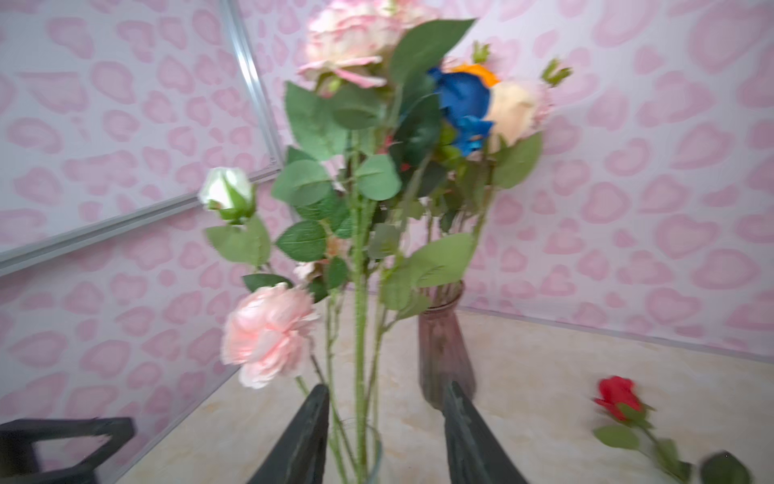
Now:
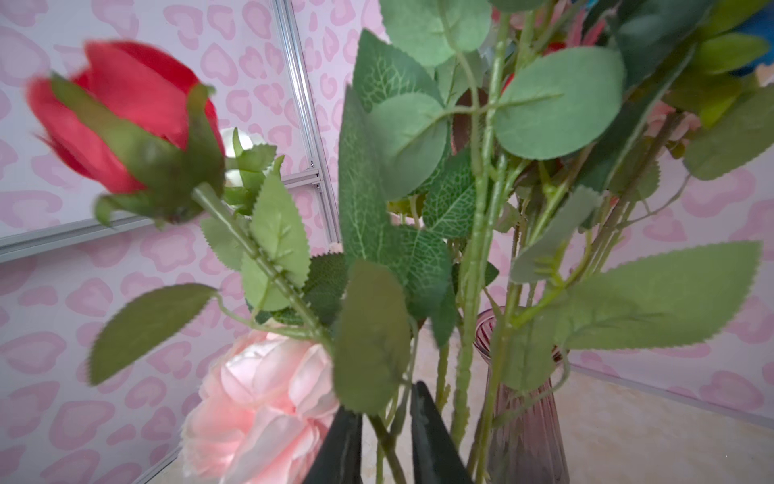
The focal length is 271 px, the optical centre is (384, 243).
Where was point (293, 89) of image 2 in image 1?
[248, 90]
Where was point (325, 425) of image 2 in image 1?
[292, 333]
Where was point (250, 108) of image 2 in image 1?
[209, 113]
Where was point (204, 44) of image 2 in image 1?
[158, 57]
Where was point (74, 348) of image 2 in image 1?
[76, 343]
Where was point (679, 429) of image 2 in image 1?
[553, 344]
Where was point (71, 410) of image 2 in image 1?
[81, 395]
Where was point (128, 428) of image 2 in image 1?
[133, 406]
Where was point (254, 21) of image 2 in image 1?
[204, 29]
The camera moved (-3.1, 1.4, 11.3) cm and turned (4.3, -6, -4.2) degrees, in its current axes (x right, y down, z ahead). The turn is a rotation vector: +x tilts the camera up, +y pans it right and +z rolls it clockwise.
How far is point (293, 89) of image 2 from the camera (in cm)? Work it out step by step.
In image 1: (248, 90)
Lens distortion: small, but non-square pixels can throw off triangulation
Estimated depth ~ 70.3 cm
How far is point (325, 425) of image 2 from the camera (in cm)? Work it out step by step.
In image 1: (292, 333)
Lens distortion: small, but non-square pixels can throw off triangulation
Estimated depth ~ 9.9 cm
